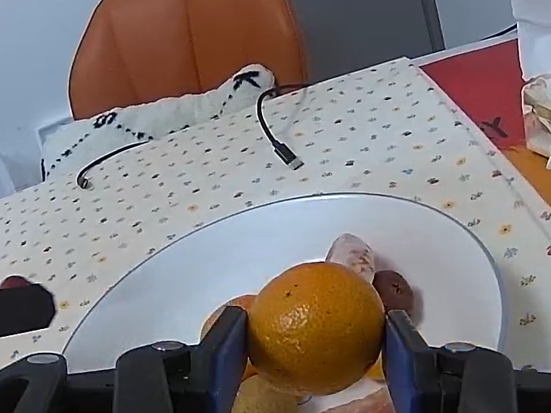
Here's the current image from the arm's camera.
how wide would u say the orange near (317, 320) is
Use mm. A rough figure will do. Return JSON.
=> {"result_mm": 30}
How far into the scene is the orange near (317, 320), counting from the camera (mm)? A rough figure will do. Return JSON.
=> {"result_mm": 123}
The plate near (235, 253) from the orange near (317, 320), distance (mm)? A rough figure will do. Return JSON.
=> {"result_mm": 207}
